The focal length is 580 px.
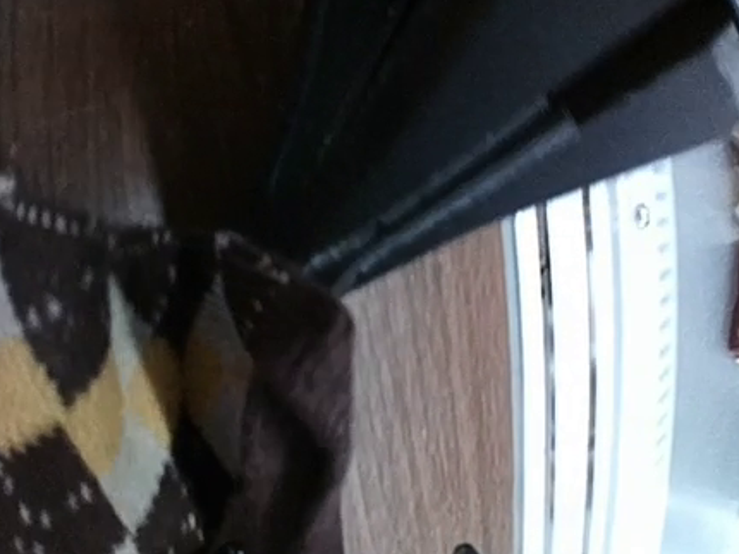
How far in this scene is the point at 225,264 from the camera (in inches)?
3.23

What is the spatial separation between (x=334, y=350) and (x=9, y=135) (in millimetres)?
56

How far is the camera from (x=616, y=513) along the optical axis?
214mm

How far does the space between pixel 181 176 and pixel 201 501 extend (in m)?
0.053

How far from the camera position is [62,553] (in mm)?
72

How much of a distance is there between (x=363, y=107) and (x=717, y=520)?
0.464 meters

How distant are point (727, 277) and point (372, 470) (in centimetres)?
29.6

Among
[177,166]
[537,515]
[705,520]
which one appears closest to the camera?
[177,166]

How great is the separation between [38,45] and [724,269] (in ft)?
1.165

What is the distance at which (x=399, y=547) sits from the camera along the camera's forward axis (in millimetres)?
130

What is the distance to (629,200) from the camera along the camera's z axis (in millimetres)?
200

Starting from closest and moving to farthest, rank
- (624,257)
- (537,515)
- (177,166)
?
(177,166) < (537,515) < (624,257)

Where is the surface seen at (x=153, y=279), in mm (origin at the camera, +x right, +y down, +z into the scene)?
(-32, 0, 83)

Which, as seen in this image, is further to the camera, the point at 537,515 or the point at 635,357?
the point at 635,357

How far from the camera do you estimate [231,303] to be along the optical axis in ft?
0.265

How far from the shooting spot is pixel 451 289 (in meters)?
0.137

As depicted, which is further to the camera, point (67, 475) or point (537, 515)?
point (537, 515)

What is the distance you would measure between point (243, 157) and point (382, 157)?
0.129ft

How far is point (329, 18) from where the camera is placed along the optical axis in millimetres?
80

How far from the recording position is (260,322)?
77mm

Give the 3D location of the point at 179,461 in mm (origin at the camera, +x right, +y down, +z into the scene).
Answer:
(-30, 29, 85)

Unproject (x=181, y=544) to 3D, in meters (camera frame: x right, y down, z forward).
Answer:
(-0.030, 0.043, 0.083)

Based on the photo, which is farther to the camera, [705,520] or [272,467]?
[705,520]
